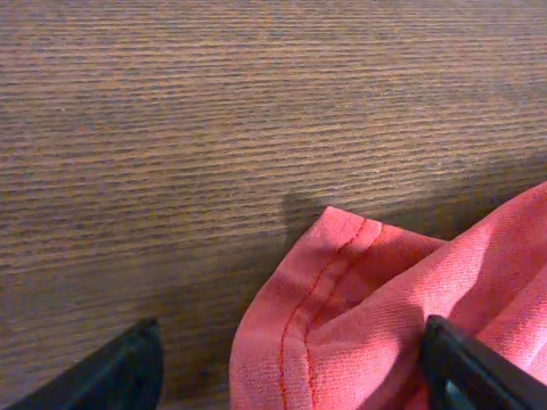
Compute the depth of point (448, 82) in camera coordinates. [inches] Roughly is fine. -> 5 inches
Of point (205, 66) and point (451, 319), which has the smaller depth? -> point (451, 319)
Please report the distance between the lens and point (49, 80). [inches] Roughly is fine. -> 5 inches
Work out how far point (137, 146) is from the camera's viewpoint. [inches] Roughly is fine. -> 5 inches
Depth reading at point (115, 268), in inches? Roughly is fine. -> 4 inches
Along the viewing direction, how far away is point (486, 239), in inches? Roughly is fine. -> 4 inches
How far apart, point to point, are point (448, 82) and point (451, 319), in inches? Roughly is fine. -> 3 inches
